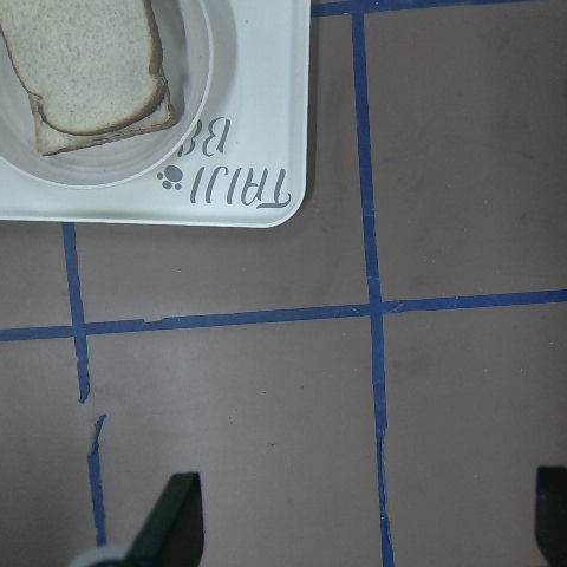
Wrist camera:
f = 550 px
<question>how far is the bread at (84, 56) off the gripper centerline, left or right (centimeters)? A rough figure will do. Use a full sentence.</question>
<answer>Relative to the jaws, the side-to-side position of the bread at (84, 56) is 19 cm to the left.</answer>
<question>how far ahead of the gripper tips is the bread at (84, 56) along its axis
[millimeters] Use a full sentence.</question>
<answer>Moving straight along its axis, the tool tip reaches the level of the bread at (84, 56) after 267 mm.</answer>
